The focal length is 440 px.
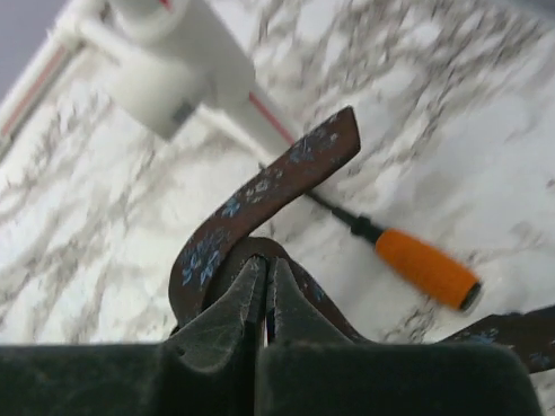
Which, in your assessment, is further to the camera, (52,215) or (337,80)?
(52,215)

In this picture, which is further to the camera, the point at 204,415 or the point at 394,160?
the point at 394,160

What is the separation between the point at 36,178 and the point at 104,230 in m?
0.133

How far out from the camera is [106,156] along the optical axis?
1.451ft

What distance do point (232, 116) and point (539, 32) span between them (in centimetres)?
22.1

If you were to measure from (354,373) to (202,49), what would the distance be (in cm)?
17.6

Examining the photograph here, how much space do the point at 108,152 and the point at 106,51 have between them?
114mm

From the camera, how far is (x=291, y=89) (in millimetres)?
369

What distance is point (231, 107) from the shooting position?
8.80 inches

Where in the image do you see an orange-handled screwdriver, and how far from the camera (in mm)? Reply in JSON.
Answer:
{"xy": [426, 267], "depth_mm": 258}

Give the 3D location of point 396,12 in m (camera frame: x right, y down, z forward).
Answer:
(0.094, -0.154, 0.347)

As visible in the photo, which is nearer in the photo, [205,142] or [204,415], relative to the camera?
[204,415]

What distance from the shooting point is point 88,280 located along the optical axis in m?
0.400

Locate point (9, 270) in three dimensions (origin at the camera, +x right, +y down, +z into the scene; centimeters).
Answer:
(-27.3, 6.3, 45.3)

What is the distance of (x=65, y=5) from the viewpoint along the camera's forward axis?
0.526 meters

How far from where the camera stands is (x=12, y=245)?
46.3 cm

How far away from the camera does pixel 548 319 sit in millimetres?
219

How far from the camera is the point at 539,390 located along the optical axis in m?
0.231
